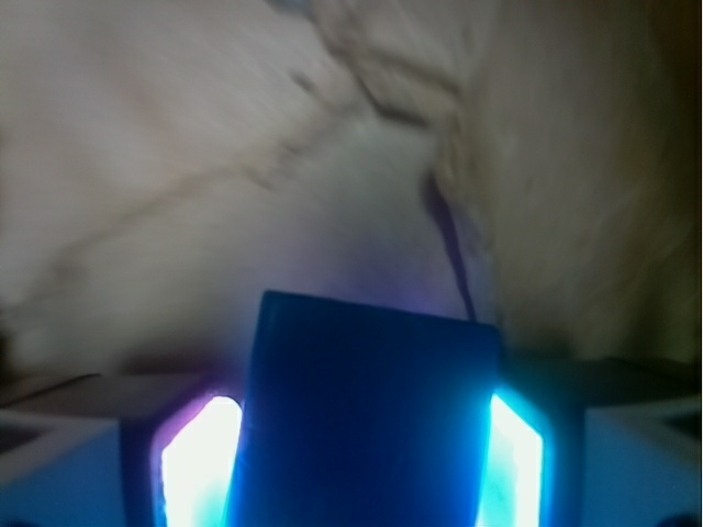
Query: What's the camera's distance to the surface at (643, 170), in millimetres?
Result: 87mm
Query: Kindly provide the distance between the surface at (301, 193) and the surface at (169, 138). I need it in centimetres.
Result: 3.6cm
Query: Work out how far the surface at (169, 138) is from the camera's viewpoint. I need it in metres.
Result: 0.089m
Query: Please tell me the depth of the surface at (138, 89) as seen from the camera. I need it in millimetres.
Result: 85mm
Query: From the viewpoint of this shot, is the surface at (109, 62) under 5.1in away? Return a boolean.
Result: true
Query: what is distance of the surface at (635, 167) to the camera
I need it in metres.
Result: 0.088m
